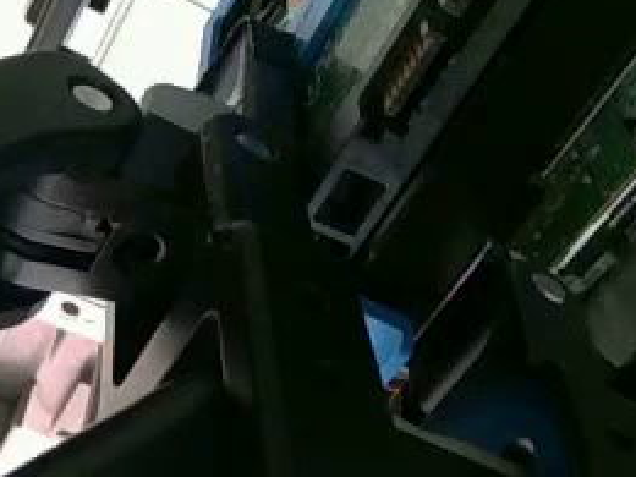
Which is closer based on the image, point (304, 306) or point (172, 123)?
point (304, 306)

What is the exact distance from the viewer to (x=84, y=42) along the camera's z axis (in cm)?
32.3

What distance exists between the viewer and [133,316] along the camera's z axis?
10.9 centimetres

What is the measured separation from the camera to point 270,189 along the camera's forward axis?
10.7 centimetres

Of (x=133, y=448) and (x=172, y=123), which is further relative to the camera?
(x=172, y=123)

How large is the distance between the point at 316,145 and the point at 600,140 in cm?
39.3

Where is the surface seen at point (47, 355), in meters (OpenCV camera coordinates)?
(-0.174, 0.075, 0.625)

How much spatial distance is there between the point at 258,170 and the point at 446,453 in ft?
0.126

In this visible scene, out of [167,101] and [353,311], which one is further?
[167,101]

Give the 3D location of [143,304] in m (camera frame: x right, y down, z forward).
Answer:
(-0.020, 0.007, 0.110)

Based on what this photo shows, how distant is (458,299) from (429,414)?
0.053 feet

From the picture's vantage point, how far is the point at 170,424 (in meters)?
0.079

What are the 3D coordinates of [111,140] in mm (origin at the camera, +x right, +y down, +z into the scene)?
(-23, -11, 105)

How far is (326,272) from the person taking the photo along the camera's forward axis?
97mm

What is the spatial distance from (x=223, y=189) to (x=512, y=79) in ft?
0.121

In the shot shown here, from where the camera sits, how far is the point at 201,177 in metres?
0.114

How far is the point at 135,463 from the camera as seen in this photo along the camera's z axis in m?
0.074

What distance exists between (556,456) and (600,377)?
0.037 ft

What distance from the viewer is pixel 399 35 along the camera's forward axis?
0.381 ft

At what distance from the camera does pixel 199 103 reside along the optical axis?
0.126 metres

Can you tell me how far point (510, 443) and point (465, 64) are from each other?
0.043 meters
